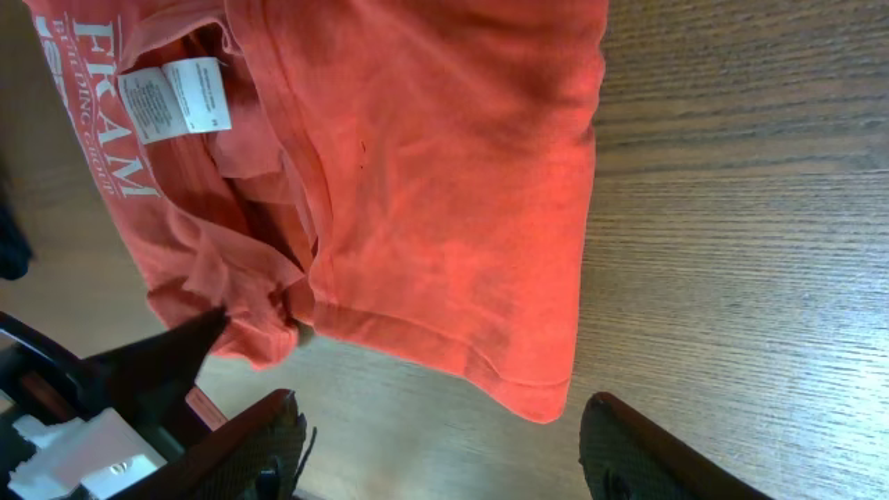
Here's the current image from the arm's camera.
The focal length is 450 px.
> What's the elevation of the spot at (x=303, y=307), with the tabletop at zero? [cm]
Its height is 1.6 cm.
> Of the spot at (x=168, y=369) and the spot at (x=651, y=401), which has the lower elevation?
The spot at (x=651, y=401) is lower.
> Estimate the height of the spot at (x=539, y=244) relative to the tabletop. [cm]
It's 3.4 cm up.
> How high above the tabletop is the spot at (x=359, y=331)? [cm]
It's 2.8 cm up.
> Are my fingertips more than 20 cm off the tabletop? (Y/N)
N
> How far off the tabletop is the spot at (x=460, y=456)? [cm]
It's 0.0 cm up.
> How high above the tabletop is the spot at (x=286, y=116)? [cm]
Its height is 3.9 cm.
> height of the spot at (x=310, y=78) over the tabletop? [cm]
Its height is 3.9 cm.
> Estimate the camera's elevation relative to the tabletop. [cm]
It's 18.5 cm up.
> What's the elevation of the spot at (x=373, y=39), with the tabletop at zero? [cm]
Its height is 3.4 cm.
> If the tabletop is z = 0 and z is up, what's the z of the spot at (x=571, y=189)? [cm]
It's 3.2 cm up.
